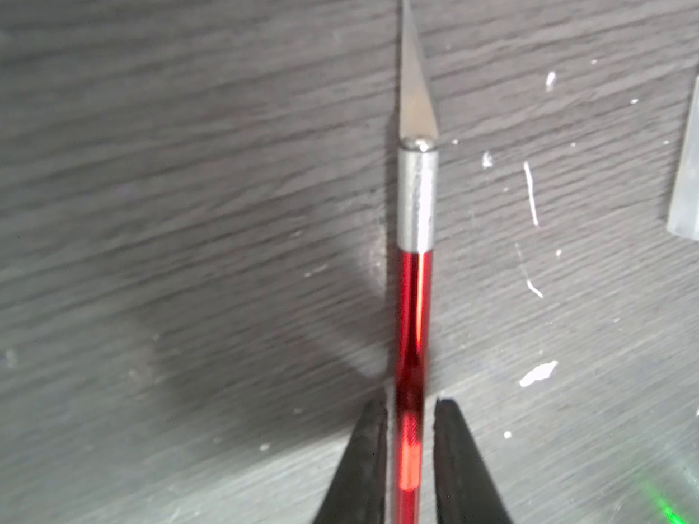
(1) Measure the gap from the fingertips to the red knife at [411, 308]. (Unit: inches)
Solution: Measured from the fingertips, the red knife at [411, 308] is 1.3 in away.
